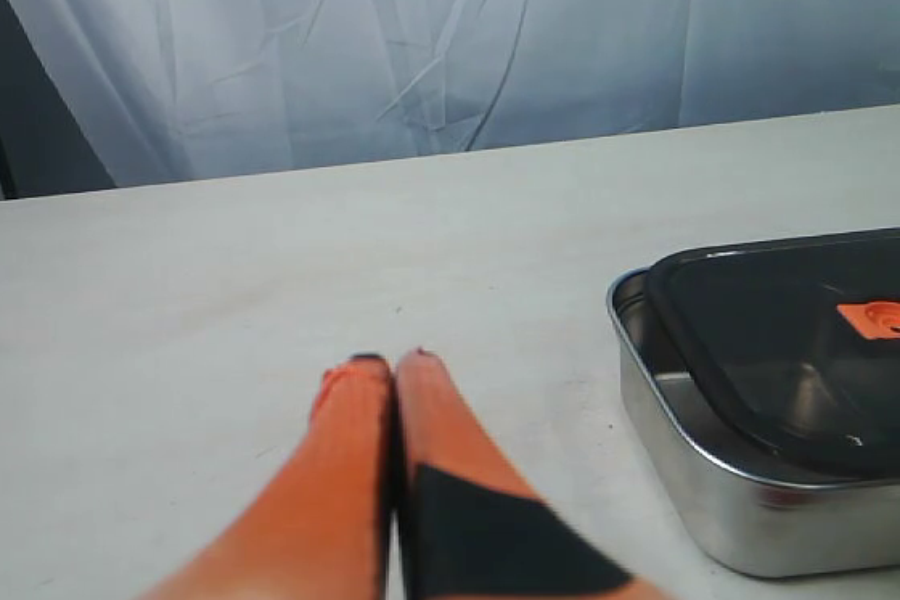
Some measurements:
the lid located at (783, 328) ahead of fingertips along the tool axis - 23.1 cm
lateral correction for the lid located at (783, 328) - right
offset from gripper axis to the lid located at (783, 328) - 18.7 cm to the right, then 11.5 cm down
